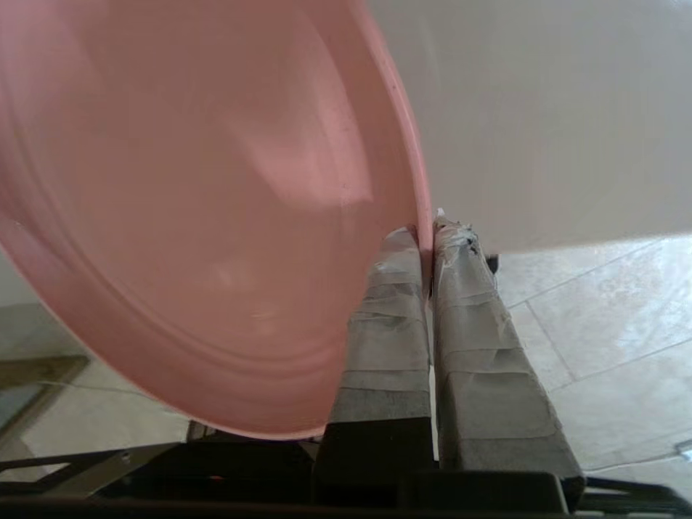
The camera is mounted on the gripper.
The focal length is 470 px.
| camera-to-point at (119,182) distance (mm) | 210 |
| the plate @ (174,202) depth estimate (mm) | 211 |
| lens-to-point at (67,376) distance (mm) | 1652 |
| point-to-point distance the plate @ (174,202)–the point at (68,438) (mm) | 2220 |
| the point at (247,379) vs the point at (68,438) nearer camera | point at (247,379) |
| the point at (619,369) camera depth (mm) | 1307 |
| deeper of the point at (523,321) and the point at (612,86) | point at (523,321) |
| point-to-point distance the point at (119,182)–the point at (619,369) (mm) | 1469 |
